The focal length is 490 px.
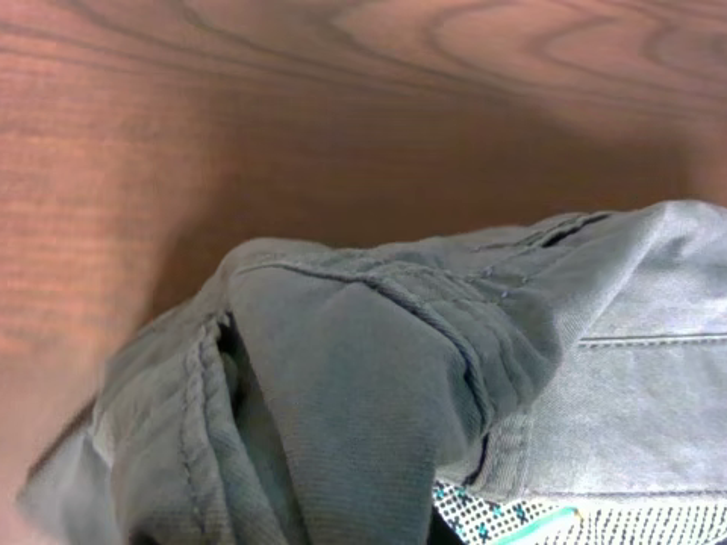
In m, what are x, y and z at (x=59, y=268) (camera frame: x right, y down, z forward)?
(-0.204, -0.003, 0.323)

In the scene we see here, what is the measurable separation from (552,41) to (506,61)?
0.056m

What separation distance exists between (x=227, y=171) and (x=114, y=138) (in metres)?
0.080

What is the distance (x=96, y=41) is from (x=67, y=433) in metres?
0.271

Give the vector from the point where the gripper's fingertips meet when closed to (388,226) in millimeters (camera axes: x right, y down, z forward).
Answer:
(23, -71, 301)

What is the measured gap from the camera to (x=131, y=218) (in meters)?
0.339

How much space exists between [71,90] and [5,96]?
4.1 centimetres

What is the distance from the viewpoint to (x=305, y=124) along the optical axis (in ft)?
1.255

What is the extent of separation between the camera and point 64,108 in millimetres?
331

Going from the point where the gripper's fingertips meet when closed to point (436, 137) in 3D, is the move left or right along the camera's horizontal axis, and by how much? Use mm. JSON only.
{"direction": "right", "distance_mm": 65}

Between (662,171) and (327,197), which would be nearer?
(327,197)

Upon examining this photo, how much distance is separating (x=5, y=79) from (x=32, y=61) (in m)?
0.021

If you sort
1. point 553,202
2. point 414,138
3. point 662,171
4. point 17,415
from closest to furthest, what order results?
point 17,415, point 414,138, point 553,202, point 662,171

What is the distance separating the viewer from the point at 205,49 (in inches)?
14.30

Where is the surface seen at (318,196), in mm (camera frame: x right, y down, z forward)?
(-35, -59, 381)

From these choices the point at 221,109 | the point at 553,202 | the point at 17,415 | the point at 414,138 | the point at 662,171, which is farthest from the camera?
the point at 662,171

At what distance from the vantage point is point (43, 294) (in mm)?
319

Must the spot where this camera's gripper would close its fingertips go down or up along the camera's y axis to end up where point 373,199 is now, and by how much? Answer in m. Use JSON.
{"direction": "up", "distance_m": 0.092}

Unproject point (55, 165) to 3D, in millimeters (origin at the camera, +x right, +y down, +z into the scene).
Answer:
(-210, -73, 327)

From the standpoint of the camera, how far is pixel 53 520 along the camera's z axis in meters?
0.310

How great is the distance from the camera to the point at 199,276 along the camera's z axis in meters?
0.350

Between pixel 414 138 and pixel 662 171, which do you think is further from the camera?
pixel 662 171

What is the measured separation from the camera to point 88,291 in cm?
32.7

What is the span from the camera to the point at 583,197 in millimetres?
458

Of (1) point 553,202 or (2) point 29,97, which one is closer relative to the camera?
(2) point 29,97

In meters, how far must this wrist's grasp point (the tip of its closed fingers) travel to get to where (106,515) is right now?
0.308

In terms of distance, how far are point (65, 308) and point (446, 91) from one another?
339 mm
